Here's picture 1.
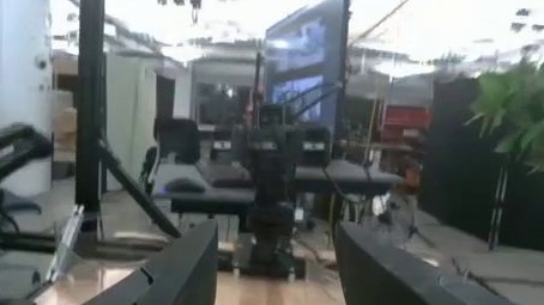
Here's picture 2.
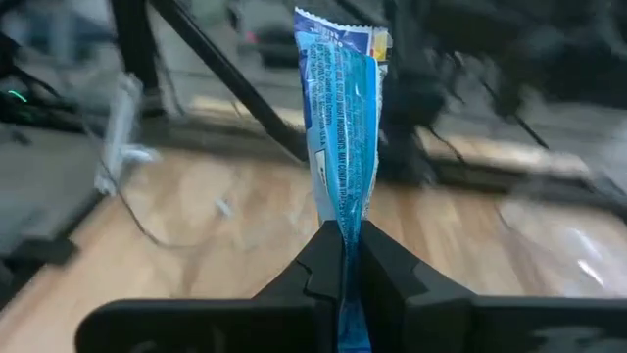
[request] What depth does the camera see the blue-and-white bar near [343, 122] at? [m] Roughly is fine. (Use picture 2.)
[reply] 0.1 m.
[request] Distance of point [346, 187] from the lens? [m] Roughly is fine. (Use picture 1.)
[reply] 1.2 m.
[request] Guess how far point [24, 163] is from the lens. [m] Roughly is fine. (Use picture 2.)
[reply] 0.4 m.
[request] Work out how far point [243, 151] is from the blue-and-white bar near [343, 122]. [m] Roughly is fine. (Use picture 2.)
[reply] 0.4 m.
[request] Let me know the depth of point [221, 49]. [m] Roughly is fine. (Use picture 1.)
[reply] 4.8 m.
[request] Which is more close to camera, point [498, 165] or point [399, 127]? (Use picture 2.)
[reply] Point [399, 127].
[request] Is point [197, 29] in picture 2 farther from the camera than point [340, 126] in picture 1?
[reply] No.
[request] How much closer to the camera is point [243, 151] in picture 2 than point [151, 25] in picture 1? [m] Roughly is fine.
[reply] 4.3 m.
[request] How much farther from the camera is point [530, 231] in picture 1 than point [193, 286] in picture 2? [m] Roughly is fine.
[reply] 3.5 m.
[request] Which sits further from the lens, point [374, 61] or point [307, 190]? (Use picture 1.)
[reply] Point [374, 61].
